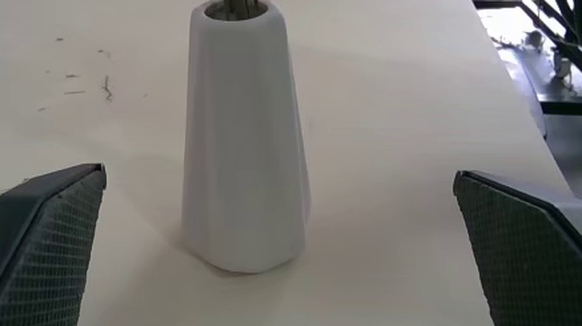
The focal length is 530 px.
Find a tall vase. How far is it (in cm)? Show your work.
Location: (247, 185)
Opposite edges: (187, 137), (301, 137)
Span in pixels = 301 - 187 = 114 px
Real span: about 5.7 cm
Depth = focal length * real span / span in pixels = 530 * 5.7 / 114 = 26.5 cm
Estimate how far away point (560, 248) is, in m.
0.071
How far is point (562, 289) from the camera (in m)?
0.070
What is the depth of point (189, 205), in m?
0.283
